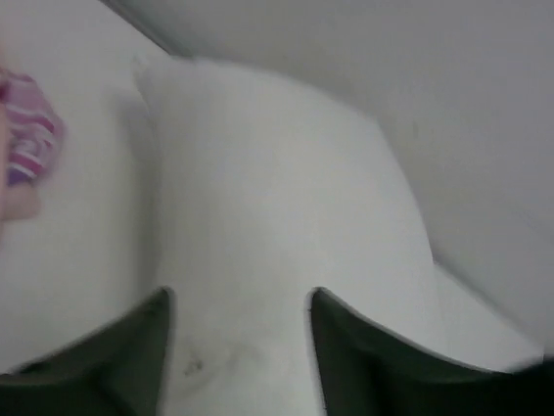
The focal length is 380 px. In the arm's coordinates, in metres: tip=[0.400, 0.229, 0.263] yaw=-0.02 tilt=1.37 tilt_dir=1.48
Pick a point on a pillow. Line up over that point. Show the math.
Pillow: pixel (270, 196)
Spot straight below the gripper: (150, 393)
Gap right in the image ≈ 0.061 m
Gap up in the image ≈ 0.132 m
Image right, in the arm's axes = (cos(yaw), sin(yaw)) = (cos(-0.02), sin(-0.02)) = (1.000, -0.020)
Image up, in the arm's axes = (-sin(yaw), cos(yaw)) = (0.020, 1.000)
Move = gap right × image right + gap up × image up = 0.061 × (1.000, -0.020) + 0.132 × (0.020, 1.000) = (0.064, 0.131) m
Goal = tip + move = (0.400, 0.229) + (0.064, 0.131) = (0.464, 0.360) m
Length of the move = √(0.064² + 0.131²) = 0.146 m
Lined up already (within 0.02 m)? 0.146 ≥ 0.02, so no
